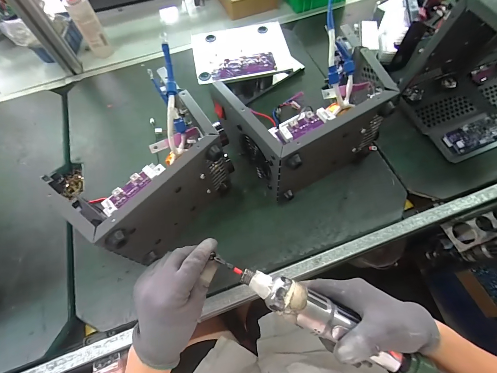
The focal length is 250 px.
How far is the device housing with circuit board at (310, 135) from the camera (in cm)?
44.2
